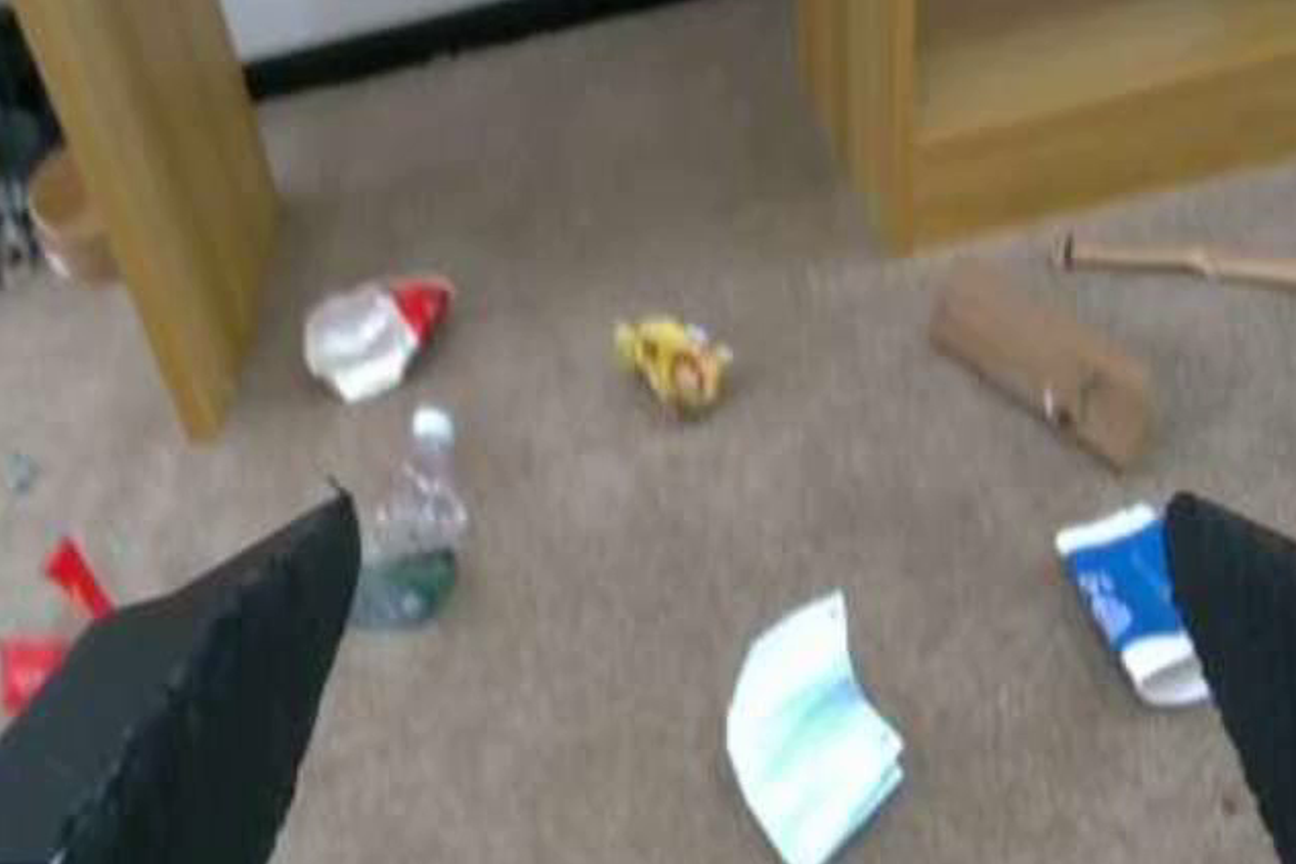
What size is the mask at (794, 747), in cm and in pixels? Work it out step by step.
Actual size ≈ 9.4 cm
Endpoints: (731, 773), (881, 713)
Size in pixels = √((881 - 731)² + (773 - 713)²) = 162 px
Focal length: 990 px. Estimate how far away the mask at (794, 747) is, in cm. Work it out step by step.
Distance from the camera = focal length × actual size / size in pixels = 990 × 9.4 / 162 = 57.4 cm
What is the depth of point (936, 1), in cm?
108.3
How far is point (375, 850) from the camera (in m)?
0.627
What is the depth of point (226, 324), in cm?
99.0
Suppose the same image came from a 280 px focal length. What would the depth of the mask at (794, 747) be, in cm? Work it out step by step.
Distance from the camera = focal length × actual size / size in pixels = 280 × 9.4 / 162 = 16.2 cm
